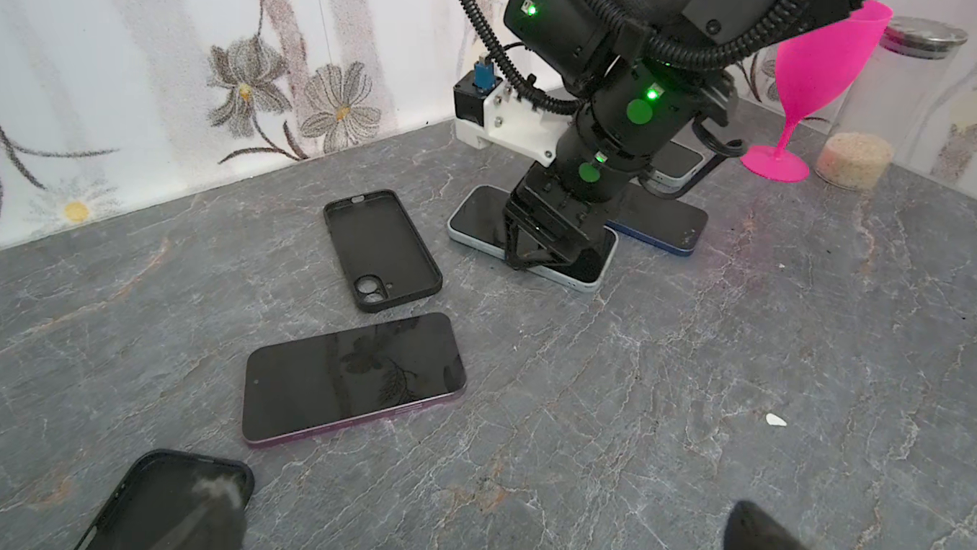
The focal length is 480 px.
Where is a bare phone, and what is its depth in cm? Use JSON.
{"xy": [352, 375], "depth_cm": 33.5}
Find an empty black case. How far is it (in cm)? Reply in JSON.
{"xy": [381, 249], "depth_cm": 44.0}
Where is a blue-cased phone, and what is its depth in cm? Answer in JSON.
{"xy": [662, 224], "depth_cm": 46.7}
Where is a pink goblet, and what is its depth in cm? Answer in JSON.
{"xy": [824, 69], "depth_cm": 47.0}
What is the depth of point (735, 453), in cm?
30.8
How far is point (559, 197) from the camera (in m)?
0.349
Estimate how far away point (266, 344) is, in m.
0.364
